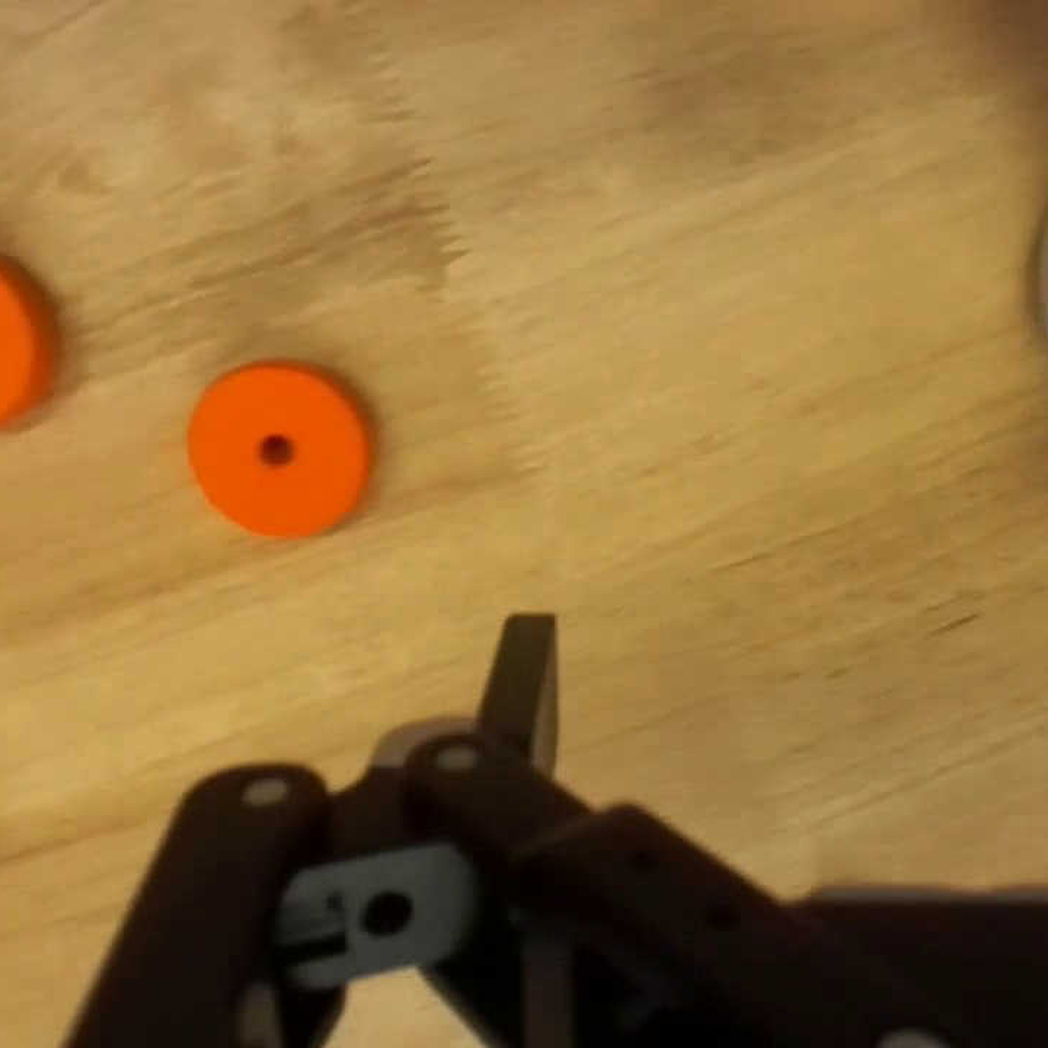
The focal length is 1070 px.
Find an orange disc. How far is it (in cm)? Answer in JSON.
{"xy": [277, 424], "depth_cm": 21.9}
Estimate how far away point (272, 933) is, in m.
0.090
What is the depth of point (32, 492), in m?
0.225
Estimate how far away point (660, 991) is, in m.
0.081
